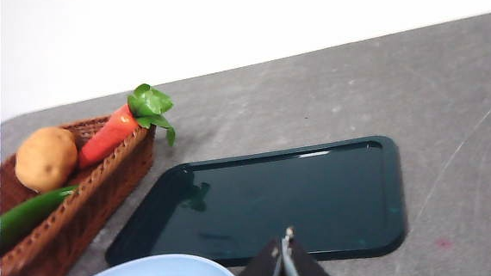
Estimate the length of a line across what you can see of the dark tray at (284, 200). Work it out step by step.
Actual span ≈ 27.3 cm
Edge pixels: (122, 227), (403, 193)
Apparent span = √((403 − 122)² + (227 − 193)²) = 283 px
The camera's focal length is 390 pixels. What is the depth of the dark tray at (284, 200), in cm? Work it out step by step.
Depth = focal length × actual span / apparent span = 390 × 27.3 / 283 = 37.6 cm
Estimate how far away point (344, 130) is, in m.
0.447
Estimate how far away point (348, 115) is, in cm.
47.4
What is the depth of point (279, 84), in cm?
62.7
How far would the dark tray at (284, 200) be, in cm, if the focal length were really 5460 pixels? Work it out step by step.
Depth = focal length × actual span / apparent span = 5460 × 27.3 / 283 = 526.7 cm
